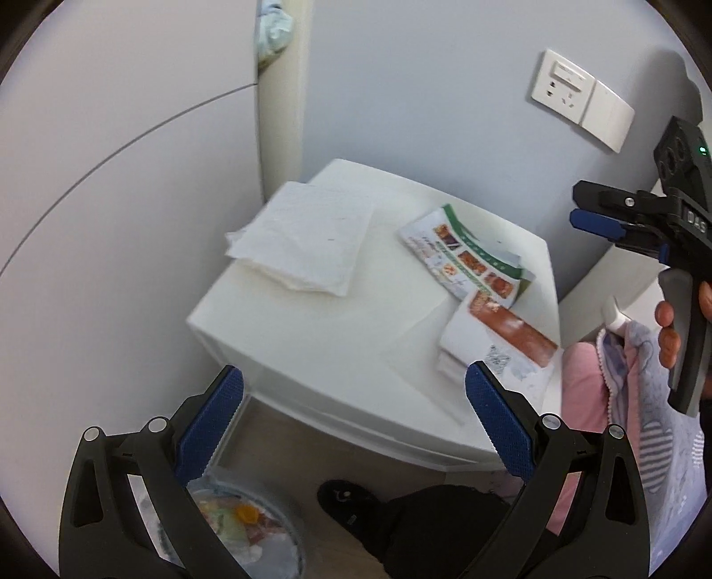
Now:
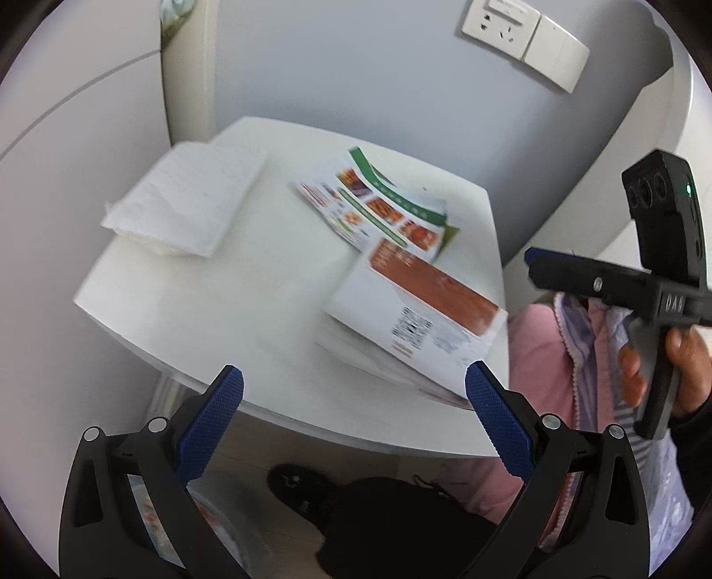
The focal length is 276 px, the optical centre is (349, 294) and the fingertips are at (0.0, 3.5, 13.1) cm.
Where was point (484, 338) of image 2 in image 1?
[546, 370]
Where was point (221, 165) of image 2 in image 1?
[337, 211]
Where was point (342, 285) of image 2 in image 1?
[448, 326]
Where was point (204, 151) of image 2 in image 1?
[316, 194]
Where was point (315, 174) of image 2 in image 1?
[417, 228]
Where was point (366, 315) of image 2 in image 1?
[466, 350]
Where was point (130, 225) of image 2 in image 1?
[259, 258]
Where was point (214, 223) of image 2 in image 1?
[343, 266]
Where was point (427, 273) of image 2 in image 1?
[508, 318]
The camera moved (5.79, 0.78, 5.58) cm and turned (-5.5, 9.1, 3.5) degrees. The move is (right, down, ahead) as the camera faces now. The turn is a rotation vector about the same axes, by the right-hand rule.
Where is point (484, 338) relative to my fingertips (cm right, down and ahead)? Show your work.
Match in image 1: (546, 370)
Lens distortion: too large to triangulate
Estimated depth ≈ 19.2 cm
Right of the camera ≈ 10.4 cm
Down from the camera ≈ 3.4 cm
Offset = (right, down, depth) - fingertips = (10.4, 3.4, 19.2) - (0.0, 3.5, 13.1) = (10.4, -0.1, 6.1) cm
Between the fingers? no
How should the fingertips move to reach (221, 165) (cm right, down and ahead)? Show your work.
Match in image 1: (337, 211)
Lens distortion: too large to triangulate
Estimated depth ≈ 23.1 cm
Right of the camera ≈ -12.7 cm
Down from the camera ≈ -12.8 cm
Offset = (right, down, depth) - fingertips = (-12.7, -12.8, 23.1) - (0.0, 3.5, 13.1) = (-12.7, -16.3, 10.0) cm
Between the fingers? no
